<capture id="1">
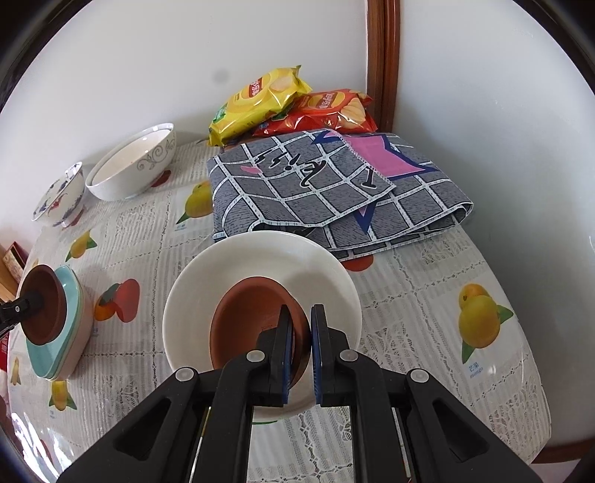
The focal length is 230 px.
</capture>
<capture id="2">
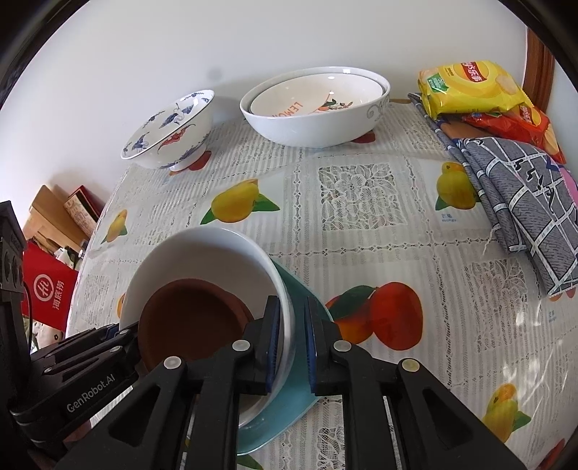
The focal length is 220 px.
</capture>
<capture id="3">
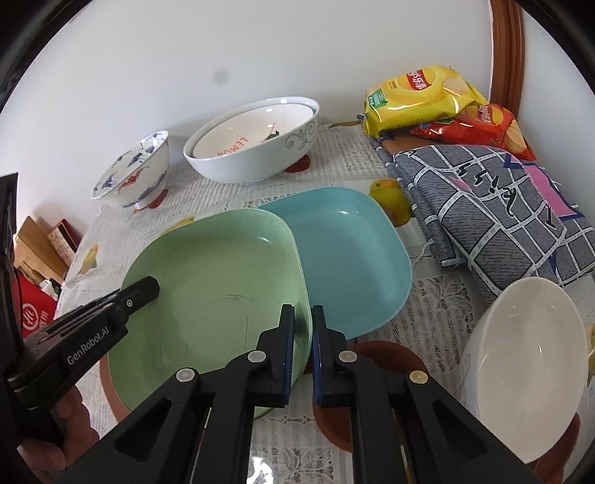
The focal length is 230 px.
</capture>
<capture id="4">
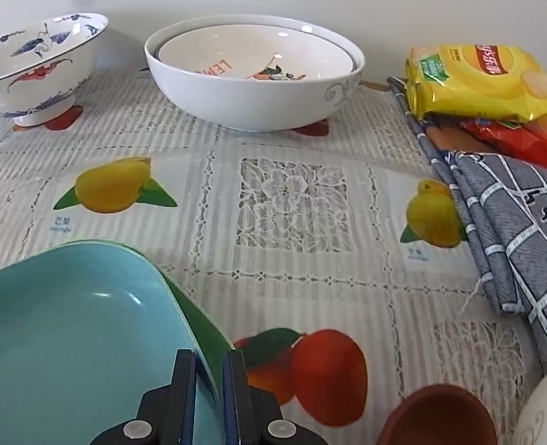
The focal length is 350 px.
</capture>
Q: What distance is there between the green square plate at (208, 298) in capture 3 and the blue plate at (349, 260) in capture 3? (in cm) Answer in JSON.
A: {"estimate_cm": 12}
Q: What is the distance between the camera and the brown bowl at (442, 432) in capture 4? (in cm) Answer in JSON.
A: {"estimate_cm": 14}
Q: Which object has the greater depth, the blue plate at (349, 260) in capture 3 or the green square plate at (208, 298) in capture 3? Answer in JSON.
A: {"estimate": "blue plate"}
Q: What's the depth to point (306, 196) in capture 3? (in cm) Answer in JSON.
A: {"estimate_cm": 22}
